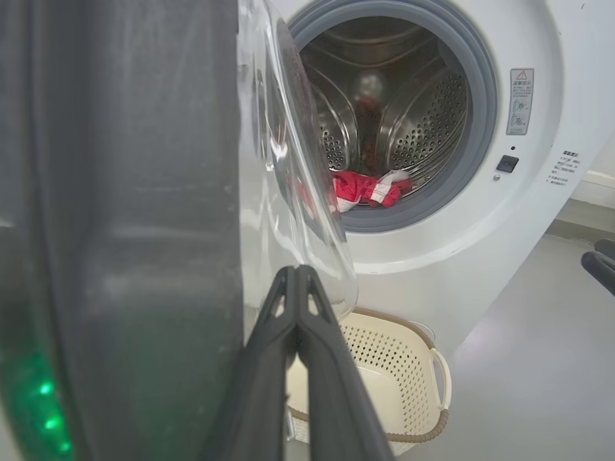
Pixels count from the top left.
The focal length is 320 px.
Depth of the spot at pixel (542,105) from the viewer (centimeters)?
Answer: About 38.4 cm.
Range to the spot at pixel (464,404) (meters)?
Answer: About 0.624 m.
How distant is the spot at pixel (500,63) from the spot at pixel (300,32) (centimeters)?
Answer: About 24.7 cm.
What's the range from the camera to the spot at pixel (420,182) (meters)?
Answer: About 0.534 m.
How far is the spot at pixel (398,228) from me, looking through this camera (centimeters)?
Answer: About 53.7 cm.
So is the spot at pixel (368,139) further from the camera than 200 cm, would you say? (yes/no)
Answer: No.
